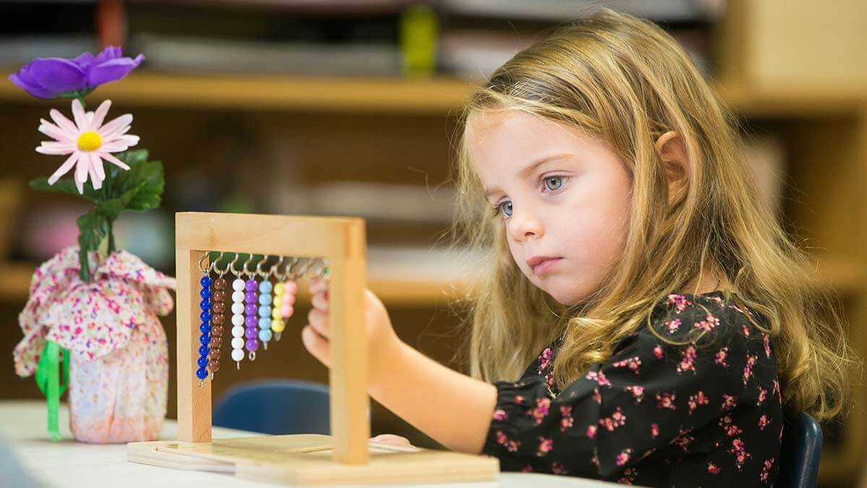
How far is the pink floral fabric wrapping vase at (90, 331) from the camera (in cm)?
216.1
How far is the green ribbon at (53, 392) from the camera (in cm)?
219.0
